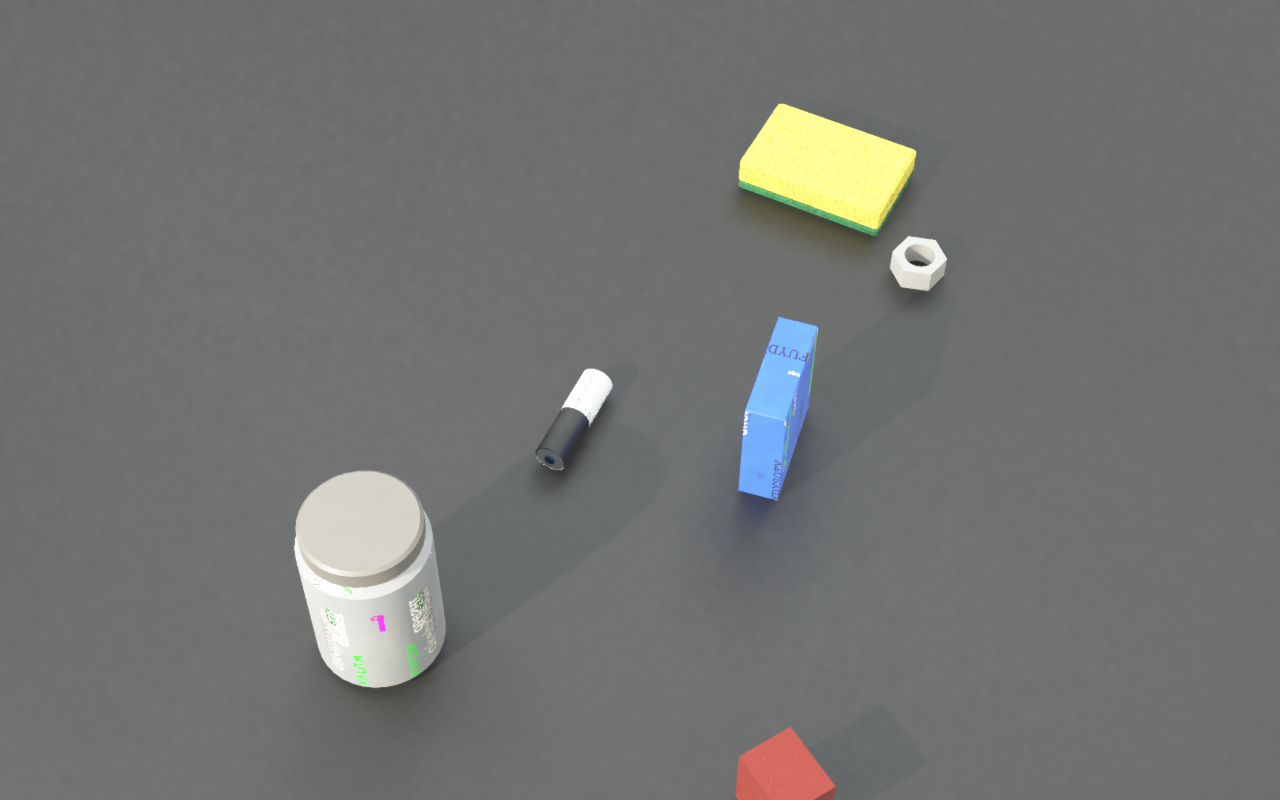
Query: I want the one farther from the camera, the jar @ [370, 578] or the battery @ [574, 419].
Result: the battery
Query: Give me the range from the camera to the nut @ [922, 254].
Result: 1291 mm
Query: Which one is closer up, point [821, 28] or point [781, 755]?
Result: point [781, 755]
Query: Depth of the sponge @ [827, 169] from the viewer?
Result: 1315 mm
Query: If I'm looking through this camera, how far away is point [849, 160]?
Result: 1321 mm
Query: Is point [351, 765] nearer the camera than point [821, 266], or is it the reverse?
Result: point [351, 765]
